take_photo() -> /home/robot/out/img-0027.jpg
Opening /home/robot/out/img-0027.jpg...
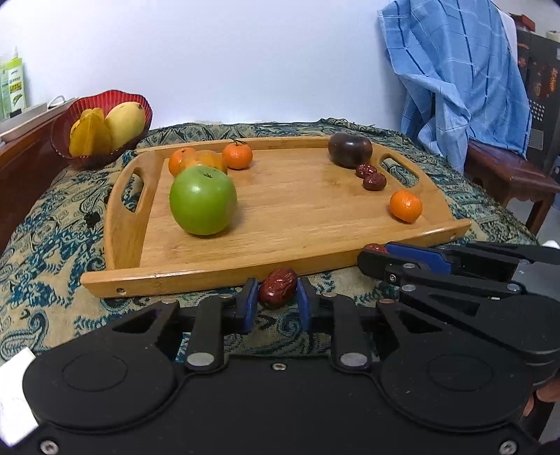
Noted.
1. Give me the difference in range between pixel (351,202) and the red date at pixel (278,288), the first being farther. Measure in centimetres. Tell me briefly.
I'd say 11.8cm.
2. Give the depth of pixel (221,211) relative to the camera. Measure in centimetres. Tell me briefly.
Looks like 21.2cm.
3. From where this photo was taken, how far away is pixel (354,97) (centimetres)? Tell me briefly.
About 72.7cm.
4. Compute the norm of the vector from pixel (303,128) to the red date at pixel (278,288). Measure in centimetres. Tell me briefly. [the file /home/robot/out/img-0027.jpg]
About 48.8cm.
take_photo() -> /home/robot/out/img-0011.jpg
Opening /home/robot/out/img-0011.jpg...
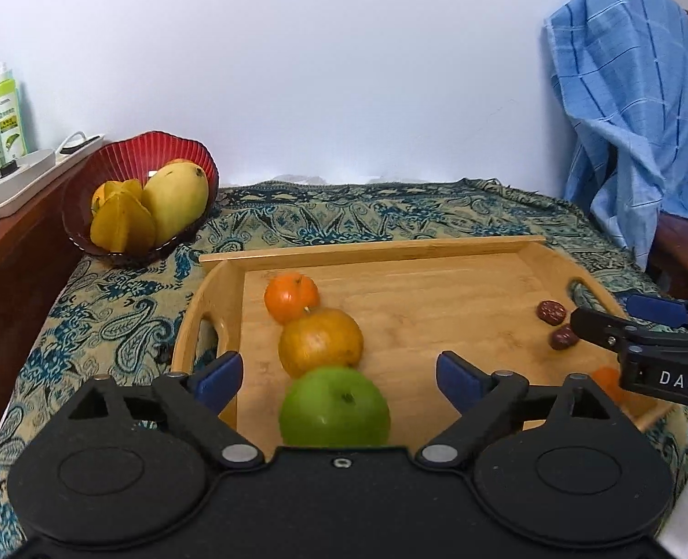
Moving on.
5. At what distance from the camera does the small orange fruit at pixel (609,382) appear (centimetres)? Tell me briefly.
It's roughly 18.9cm from the lens.
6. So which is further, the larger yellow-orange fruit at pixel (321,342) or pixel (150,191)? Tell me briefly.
Pixel (150,191) sits farther back.
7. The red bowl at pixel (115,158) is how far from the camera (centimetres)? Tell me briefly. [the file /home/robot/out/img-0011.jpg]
It's 40.3cm away.
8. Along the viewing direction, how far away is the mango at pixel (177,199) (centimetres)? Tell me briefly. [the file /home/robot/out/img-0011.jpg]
Somewhere near 34.4cm.
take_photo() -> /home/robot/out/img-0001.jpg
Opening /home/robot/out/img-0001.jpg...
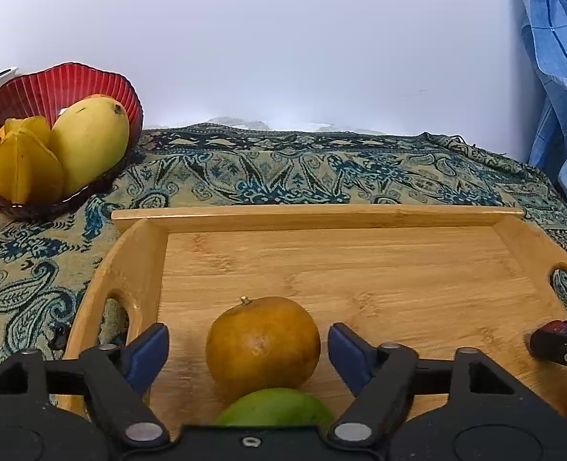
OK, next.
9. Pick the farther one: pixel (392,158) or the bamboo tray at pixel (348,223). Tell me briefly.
Pixel (392,158) is further away.
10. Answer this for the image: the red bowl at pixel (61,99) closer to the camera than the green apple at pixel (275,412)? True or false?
False
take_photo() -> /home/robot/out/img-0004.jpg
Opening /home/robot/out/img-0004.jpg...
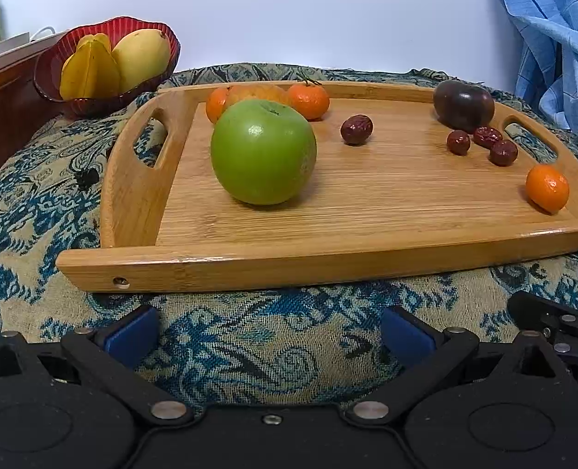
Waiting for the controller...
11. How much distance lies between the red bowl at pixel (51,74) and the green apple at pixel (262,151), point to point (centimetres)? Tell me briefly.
Approximately 42.6cm.
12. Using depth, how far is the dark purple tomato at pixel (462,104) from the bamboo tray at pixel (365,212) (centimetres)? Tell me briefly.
About 18.5cm, straight-line.
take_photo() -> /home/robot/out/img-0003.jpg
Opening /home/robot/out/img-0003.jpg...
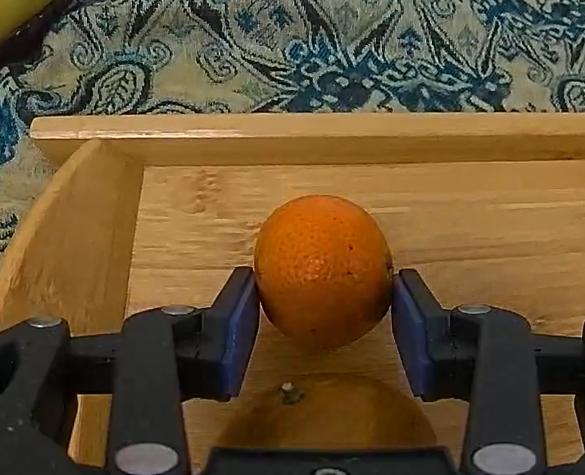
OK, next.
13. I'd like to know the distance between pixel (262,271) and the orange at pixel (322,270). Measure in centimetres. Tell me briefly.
Around 1.5cm.
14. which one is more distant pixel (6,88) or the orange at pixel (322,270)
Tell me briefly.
Pixel (6,88) is more distant.
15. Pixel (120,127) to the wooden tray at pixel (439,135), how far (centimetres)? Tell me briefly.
Somewhere around 12.0cm.
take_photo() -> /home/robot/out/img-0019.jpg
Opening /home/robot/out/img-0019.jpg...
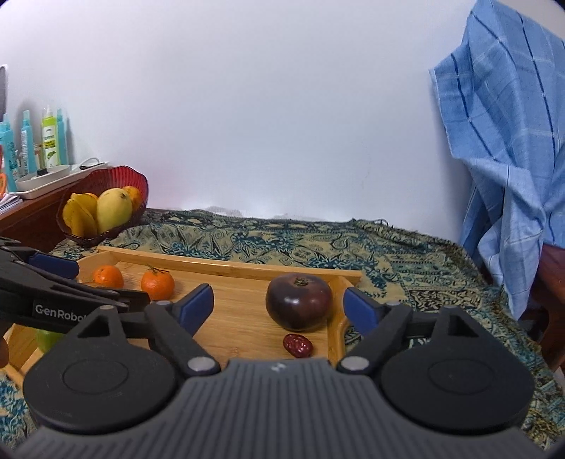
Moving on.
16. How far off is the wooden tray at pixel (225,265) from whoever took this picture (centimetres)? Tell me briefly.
Somewhere near 32.5cm.
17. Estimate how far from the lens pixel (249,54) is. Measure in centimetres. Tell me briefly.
Maybe 51.8cm.
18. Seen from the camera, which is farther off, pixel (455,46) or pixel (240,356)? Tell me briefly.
pixel (455,46)
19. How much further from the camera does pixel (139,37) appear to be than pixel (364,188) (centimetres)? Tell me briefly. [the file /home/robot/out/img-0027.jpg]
Roughly 15.7cm.
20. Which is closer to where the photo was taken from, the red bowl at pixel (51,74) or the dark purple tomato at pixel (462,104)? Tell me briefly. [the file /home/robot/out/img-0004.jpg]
The dark purple tomato is in front.
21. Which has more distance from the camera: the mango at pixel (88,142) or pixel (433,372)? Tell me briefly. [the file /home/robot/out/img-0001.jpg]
The mango at pixel (88,142) is the farther one.
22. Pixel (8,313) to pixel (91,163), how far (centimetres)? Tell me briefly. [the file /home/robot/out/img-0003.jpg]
Roughly 6.8cm.
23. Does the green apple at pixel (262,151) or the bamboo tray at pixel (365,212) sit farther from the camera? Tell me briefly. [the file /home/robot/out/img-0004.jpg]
The bamboo tray.
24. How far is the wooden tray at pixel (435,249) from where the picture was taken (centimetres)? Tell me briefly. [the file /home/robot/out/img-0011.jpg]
It's roughly 34.5cm from the lens.
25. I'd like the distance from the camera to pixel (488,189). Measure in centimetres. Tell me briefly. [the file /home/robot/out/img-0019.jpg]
48.2cm.
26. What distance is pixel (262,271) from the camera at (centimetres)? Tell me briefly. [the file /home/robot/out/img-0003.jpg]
14.7cm.
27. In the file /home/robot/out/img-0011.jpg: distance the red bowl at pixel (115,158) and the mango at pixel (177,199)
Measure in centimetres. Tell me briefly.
It comes to 18.9cm.
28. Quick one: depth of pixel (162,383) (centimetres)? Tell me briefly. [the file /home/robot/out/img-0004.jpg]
Roughly 13.1cm from the viewpoint.
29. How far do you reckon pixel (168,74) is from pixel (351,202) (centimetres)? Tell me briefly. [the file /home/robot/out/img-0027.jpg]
About 58.6cm.
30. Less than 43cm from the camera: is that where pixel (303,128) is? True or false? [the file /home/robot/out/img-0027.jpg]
False
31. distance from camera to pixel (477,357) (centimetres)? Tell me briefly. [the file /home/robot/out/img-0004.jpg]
I'd estimate 8.2cm.
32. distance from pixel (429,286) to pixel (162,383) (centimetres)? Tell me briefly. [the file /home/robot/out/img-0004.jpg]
Approximately 14.0cm.
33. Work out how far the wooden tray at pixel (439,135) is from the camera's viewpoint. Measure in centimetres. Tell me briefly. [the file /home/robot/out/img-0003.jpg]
Looks like 22.4cm.
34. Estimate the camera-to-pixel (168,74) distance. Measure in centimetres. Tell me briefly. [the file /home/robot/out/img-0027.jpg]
Pixel (168,74) sits about 56.4cm away.
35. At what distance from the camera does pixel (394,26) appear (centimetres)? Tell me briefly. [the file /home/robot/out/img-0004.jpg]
It's roughly 59.6cm from the lens.
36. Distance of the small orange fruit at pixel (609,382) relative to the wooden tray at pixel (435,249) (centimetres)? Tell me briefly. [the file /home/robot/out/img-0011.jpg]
I'd say 21.6cm.
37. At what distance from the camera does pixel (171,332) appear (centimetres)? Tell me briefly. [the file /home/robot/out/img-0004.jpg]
Depth: 14.9cm.
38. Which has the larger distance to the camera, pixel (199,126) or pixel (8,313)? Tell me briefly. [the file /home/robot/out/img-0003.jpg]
That's pixel (199,126).
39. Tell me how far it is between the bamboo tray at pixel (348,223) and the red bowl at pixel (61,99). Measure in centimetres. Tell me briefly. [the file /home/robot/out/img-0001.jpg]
It comes to 37.9cm.
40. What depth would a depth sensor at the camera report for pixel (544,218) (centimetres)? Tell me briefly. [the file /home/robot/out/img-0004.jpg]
20.3cm, roughly.
